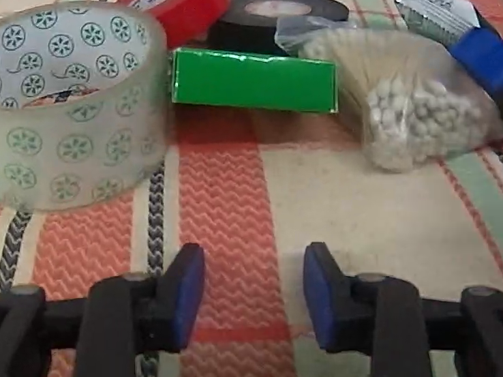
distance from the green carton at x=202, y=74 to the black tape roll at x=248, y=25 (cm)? 7.2 centimetres
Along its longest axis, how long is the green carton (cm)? 5.8 centimetres
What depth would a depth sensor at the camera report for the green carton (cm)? 17.5 centimetres
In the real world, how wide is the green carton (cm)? 1.9 centimetres
